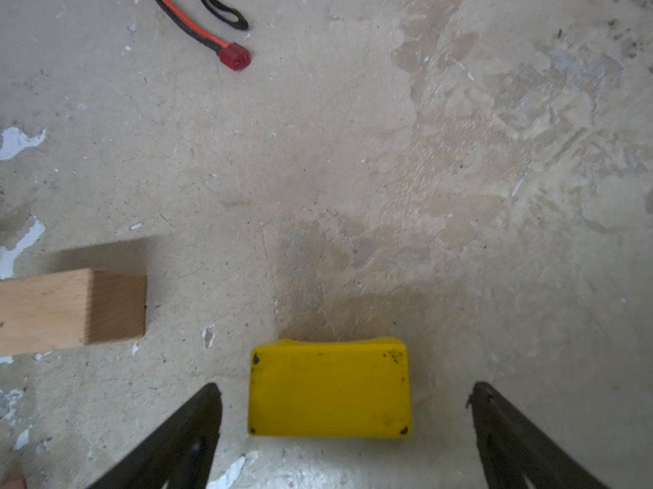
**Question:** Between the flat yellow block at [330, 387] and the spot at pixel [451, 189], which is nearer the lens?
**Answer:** flat yellow block at [330, 387]

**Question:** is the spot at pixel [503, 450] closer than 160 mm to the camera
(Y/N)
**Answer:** Y

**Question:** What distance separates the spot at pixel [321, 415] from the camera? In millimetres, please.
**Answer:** 98

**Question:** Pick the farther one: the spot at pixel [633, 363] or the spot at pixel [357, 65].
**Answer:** spot at pixel [357, 65]

